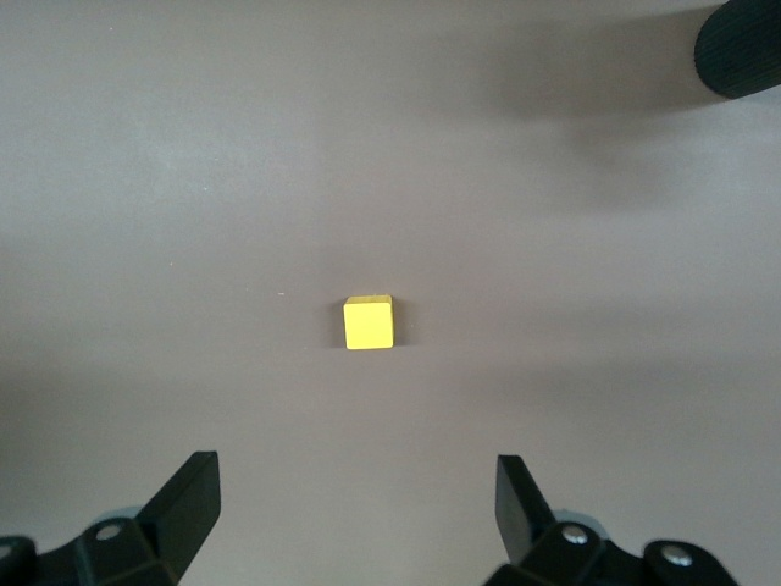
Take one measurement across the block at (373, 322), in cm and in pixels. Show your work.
Actual size: about 5.2 cm
Edge pixels: (344, 324), (394, 321)
Apparent size = sqrt((394 - 344)^2 + (324 - 321)^2) = 50 px
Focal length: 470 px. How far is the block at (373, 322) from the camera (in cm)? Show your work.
Distance from the camera = focal length * actual size / apparent size = 470 * 5.2 / 50 = 48.9 cm
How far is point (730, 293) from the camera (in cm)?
52.9
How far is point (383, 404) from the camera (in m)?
0.562
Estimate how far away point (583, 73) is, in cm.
49.5
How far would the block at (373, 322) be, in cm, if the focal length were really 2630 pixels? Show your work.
Distance from the camera = focal length * actual size / apparent size = 2630 * 5.2 / 50 = 273.5 cm
